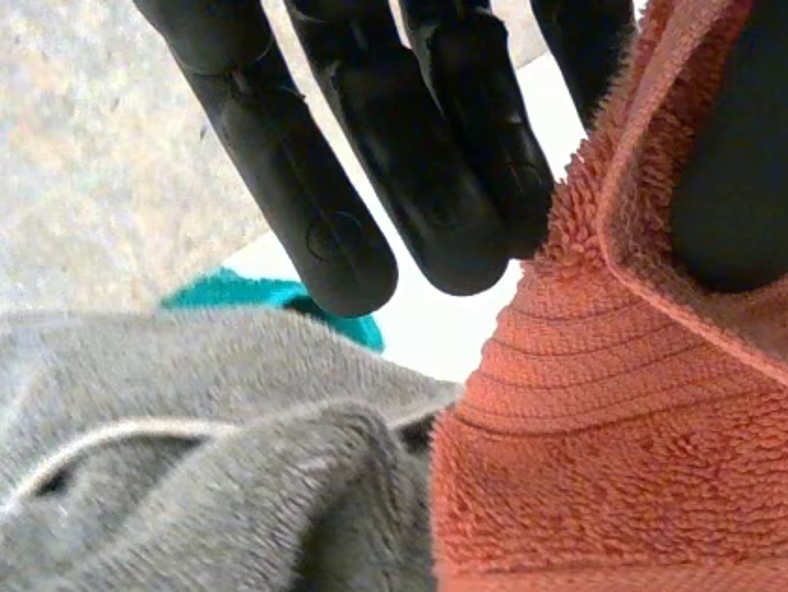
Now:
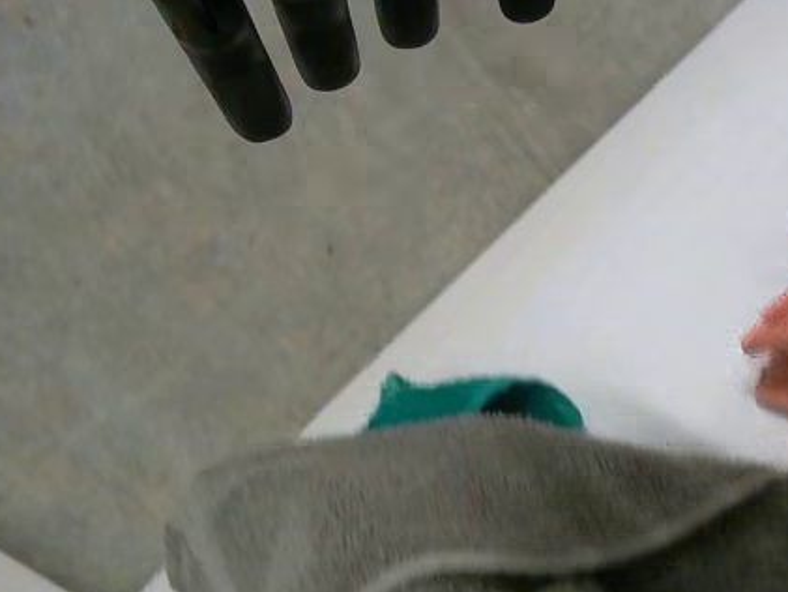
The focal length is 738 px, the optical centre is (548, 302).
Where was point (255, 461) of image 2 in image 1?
[15, 319]
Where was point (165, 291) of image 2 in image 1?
[6, 140]
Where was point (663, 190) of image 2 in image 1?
[545, 126]
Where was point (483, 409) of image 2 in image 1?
[278, 304]
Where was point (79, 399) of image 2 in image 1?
out of view
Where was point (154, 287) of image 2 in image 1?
out of view
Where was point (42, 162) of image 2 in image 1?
out of view
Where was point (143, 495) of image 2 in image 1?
out of view
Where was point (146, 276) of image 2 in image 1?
out of view
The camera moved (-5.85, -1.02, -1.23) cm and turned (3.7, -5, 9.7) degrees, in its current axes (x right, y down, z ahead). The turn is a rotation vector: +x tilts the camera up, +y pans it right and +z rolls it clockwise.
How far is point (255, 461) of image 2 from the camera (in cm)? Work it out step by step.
In image 1: (15, 319)
Lens distortion: small
Corrected for the turn = (15, 319) rotated by (-3.7, 5, -9.7) degrees = (117, 444)
Disparity in x = 117 − 255 = -138 px
Pixels from centre = 117 − 548 = -431 px
Depth = (focal length × move right − pixels from centre × move ahead) / disparity = (738 × (-5.85) − (-431) × (-1.23)) / (-138) = (-4317.3 − 530.13) / (-138) = -4847.43 / (-138) = 35.1 cm
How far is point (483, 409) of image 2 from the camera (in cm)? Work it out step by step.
In image 1: (278, 304)
Lens distortion: small
Corrected for the turn = (278, 304) rotated by (-3.7, 5, -9.7) degrees = (356, 390)
Disparity in x = 356 − 483 = -127 px
Pixels from centre = 356 − 548 = -192 px
Depth = (focal length × move right − pixels from centre × move ahead) / disparity = (738 × (-5.85) − (-192) × (-1.23)) / (-127) = (-4317.3 − 236.16) / (-127) = -4553.46 / (-127) = 35.9 cm
